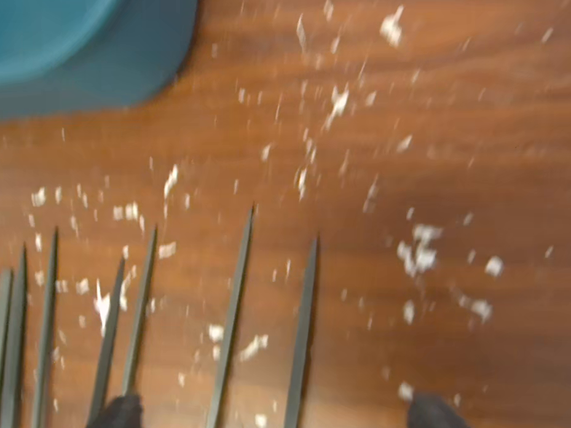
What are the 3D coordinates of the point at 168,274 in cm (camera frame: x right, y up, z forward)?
(-5.6, -2.6, 19.3)

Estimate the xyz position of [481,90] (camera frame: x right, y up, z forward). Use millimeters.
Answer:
(76, 46, 170)

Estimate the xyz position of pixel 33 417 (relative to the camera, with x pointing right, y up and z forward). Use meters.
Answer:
(-0.125, -0.093, 0.199)

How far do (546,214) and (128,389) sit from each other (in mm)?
182

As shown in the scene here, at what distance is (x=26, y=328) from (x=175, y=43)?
0.16m

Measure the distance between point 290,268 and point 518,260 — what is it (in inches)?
3.28

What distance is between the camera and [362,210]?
174 mm

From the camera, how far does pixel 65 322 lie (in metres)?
0.20

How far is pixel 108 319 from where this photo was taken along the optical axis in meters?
0.20

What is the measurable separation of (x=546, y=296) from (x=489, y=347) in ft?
0.08

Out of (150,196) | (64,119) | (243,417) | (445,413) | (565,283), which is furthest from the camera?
(64,119)

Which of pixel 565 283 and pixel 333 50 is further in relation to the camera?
pixel 333 50

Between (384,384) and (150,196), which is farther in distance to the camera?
(150,196)

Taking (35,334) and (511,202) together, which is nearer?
(511,202)

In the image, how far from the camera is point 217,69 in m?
0.20

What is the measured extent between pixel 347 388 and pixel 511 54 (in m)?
0.14

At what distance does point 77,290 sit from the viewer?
205 mm

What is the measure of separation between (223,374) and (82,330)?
0.08 m

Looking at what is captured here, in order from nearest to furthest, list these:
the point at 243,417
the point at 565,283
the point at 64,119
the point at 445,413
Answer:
1. the point at 445,413
2. the point at 565,283
3. the point at 243,417
4. the point at 64,119

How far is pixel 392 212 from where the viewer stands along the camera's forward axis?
0.17 m

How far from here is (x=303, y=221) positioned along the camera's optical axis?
0.18m

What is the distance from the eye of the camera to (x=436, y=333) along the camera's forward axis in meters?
0.16

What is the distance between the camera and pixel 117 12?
149 millimetres
